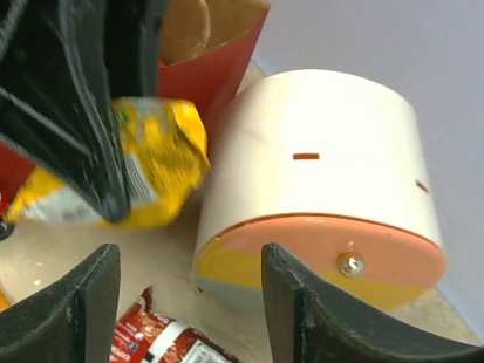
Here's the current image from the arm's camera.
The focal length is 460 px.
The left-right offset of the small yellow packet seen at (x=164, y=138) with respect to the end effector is 1.1 cm left.
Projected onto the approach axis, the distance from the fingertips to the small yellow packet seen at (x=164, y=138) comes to 5.5 cm.
